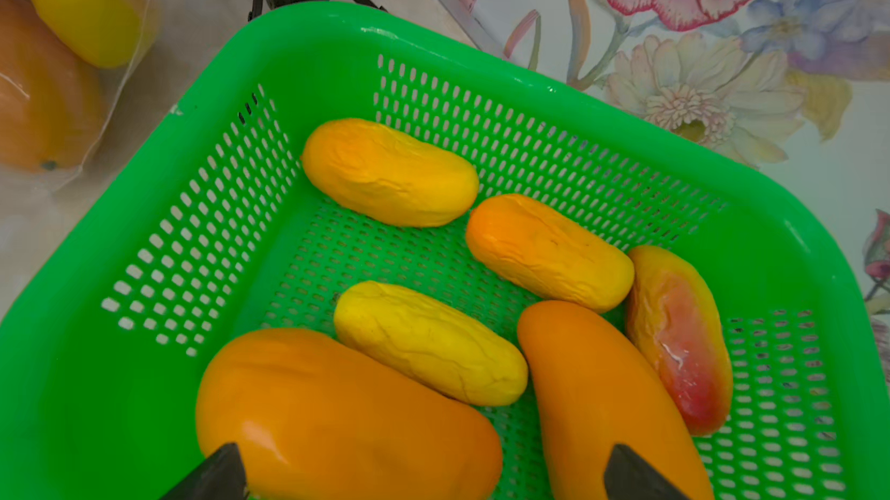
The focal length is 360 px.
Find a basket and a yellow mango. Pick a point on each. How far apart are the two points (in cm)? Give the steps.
Basket: at (211, 248), depth ≈ 18.7 cm
Yellow mango: at (404, 328), depth ≈ 19.1 cm
Difference in the image plane ≈ 10.7 cm
Depth difference = 19.1 − 18.7 = 0.4 cm
Total distance = √(difference in the image plane² + depth difference²) = √(10.7² + 0.4²) = 10.7 cm
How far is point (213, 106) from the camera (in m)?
0.168
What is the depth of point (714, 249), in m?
0.245
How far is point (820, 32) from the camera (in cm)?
21.0
